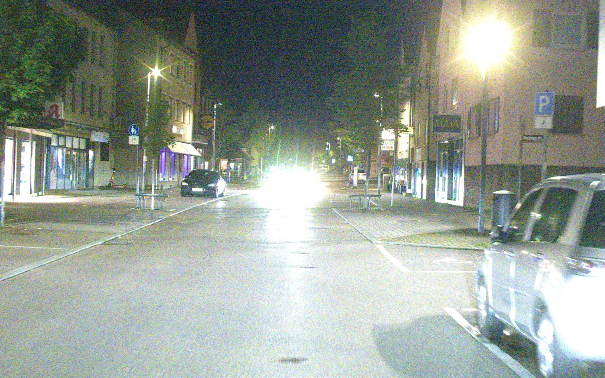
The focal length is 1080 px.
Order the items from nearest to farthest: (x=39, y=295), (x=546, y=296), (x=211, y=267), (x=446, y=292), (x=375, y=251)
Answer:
(x=546, y=296)
(x=39, y=295)
(x=446, y=292)
(x=211, y=267)
(x=375, y=251)

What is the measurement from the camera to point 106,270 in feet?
55.6

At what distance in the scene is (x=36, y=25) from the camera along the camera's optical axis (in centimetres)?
2469

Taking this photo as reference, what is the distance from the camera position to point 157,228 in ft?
94.9

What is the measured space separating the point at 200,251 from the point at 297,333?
10380 mm

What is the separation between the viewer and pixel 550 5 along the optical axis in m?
36.4

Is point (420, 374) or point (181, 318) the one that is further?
point (181, 318)

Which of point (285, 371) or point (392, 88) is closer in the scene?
point (285, 371)

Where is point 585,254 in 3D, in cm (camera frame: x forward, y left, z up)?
(720, -190, -46)

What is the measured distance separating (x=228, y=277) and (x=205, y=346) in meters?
6.21

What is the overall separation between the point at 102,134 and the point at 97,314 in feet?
169

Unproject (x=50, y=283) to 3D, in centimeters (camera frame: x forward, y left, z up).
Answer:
(1467, 339, -132)

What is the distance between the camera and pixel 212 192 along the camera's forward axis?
54863 millimetres

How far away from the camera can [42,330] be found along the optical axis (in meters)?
10.4

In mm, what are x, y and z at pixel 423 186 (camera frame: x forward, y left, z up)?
(61605, -7009, -97)

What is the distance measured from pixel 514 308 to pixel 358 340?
69.8 inches

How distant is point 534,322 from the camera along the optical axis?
812 centimetres

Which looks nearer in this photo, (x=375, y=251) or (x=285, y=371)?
(x=285, y=371)

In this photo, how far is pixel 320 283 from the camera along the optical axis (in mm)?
14926

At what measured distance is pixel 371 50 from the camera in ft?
136

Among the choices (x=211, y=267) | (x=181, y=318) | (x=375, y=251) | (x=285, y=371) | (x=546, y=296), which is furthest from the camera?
(x=375, y=251)

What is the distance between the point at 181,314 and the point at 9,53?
13.6 metres

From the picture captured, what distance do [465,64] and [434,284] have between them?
3328cm
